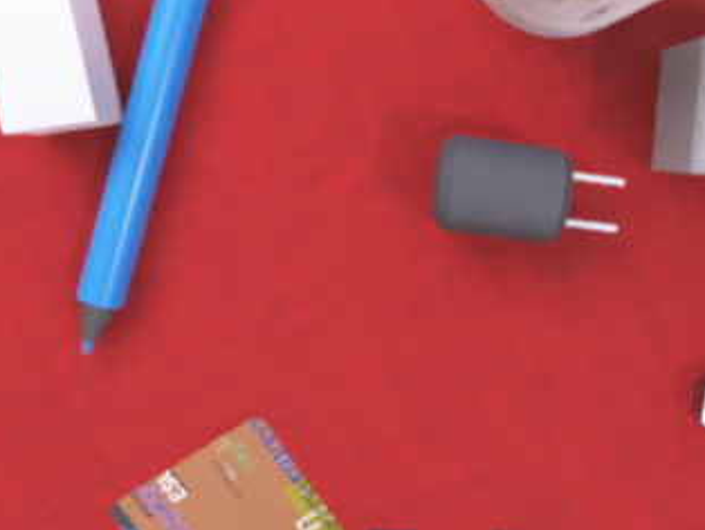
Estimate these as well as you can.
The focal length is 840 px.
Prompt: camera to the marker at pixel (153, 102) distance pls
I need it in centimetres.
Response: 23.0cm

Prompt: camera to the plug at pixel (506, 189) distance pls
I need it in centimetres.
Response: 21.5cm

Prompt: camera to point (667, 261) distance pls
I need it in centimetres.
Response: 24.4cm

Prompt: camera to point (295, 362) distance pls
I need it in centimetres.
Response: 25.1cm

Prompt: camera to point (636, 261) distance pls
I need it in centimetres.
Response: 24.5cm

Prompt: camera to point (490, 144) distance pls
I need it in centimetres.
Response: 21.9cm

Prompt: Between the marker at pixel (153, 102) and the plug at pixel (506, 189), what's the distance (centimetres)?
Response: 9.4cm

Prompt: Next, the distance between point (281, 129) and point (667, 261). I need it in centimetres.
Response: 11.9cm

